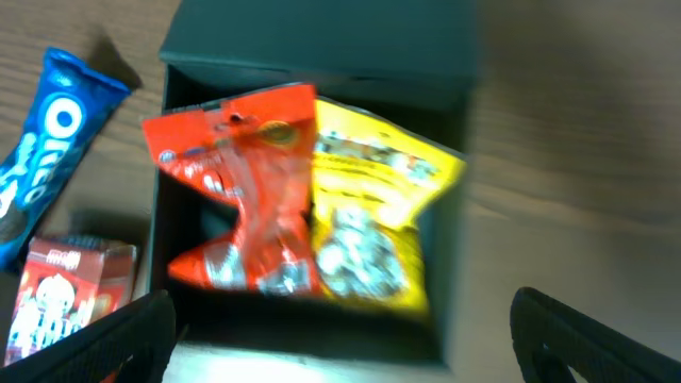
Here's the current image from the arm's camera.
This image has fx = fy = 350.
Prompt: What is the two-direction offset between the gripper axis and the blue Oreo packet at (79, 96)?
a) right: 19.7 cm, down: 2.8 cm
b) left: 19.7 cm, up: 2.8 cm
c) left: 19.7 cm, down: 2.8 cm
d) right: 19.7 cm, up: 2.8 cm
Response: b

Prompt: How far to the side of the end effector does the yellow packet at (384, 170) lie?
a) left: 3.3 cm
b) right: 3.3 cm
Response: b

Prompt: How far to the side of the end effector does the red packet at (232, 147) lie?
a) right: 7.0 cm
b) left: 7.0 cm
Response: b

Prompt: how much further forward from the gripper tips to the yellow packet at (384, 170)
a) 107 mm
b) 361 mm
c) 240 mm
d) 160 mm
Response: d

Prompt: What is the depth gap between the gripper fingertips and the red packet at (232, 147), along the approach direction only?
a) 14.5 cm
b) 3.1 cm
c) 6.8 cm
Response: a

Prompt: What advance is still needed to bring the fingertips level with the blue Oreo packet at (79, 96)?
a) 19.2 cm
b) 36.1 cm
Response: a

